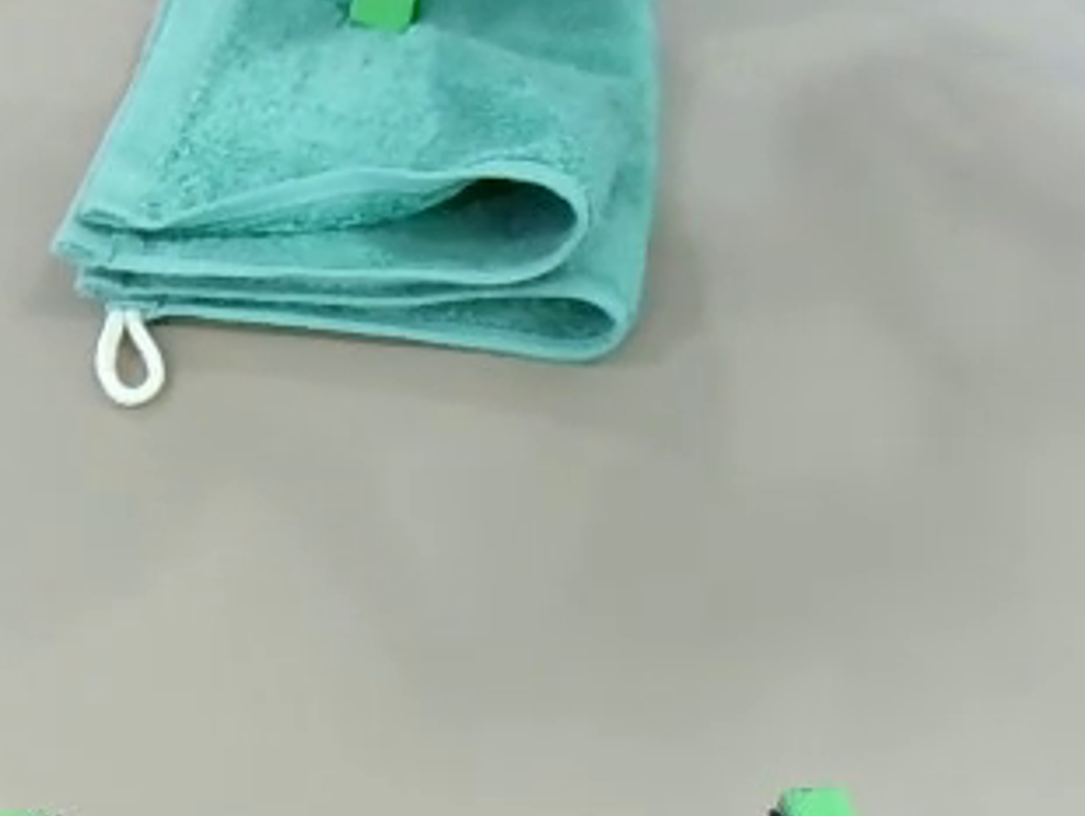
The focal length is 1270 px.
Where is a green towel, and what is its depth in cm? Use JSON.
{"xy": [439, 183], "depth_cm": 35.9}
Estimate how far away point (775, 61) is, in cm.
45.5
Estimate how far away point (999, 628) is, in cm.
31.8
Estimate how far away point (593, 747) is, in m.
0.302
